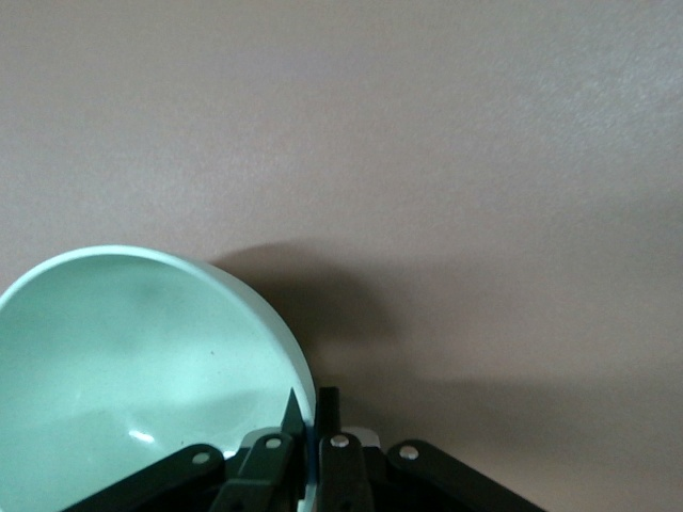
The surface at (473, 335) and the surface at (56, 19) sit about 239 millimeters from each other.
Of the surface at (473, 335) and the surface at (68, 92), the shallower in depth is the surface at (473, 335).
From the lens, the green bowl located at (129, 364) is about 184 millimeters away.
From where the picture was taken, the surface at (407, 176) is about 162 millimeters away.
